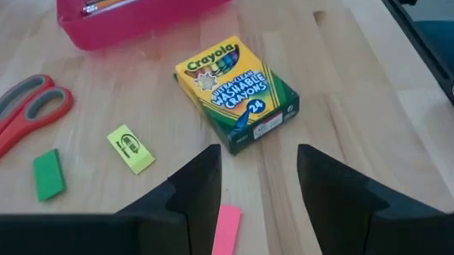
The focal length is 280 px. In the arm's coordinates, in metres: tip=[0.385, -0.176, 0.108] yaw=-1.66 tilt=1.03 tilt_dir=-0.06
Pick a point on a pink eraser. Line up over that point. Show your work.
Pink eraser: at (227, 231)
Going straight down, the gripper lands at: (257, 235)
Offset right in the picture ≈ -0.021 m
Offset up in the picture ≈ 0.002 m
Picture right, in the arm's axes = (cos(yaw), sin(yaw)) = (cos(-1.66), sin(-1.66)) = (-0.089, -0.996)
Picture up, in the arm's axes = (-sin(yaw), cos(yaw)) = (0.996, -0.089)
Move = offset right × picture right + offset up × picture up = -0.021 × (-0.089, -0.996) + 0.002 × (0.996, -0.089) = (0.004, 0.021) m
New position = tip + move = (0.385, -0.176) + (0.004, 0.021) = (0.389, -0.155) m
Distance to move = √(0.004² + 0.021²) = 0.021 m
Lined up already (within 0.02 m)? 0.021 ≥ 0.02, so no
